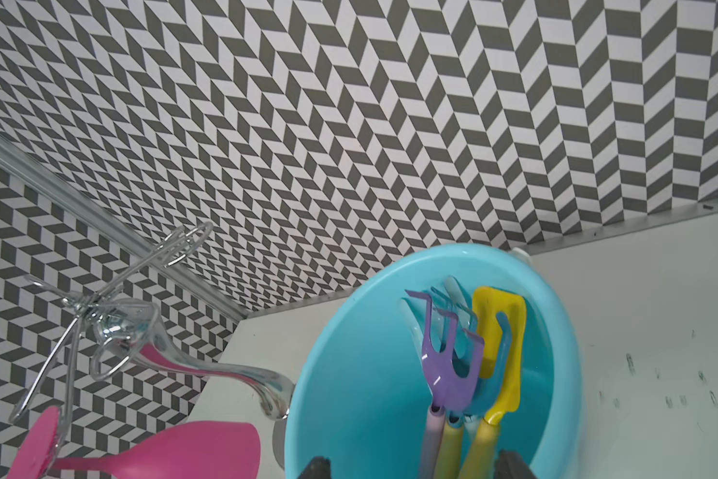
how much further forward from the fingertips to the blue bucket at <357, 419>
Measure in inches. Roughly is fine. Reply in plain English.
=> In the gripper's forward direction, the gap from the tips to the blue bucket at <357, 419> measures 6 in.
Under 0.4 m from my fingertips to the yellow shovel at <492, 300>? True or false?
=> True.
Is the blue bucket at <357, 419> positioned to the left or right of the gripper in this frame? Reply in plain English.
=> In the photo, the blue bucket at <357, 419> is found to the left of the gripper.
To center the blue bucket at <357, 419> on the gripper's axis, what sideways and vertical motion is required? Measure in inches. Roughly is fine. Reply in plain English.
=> The alignment correction needed for the blue bucket at <357, 419> in the gripper's frame is 1 in to the left and 6 in down.
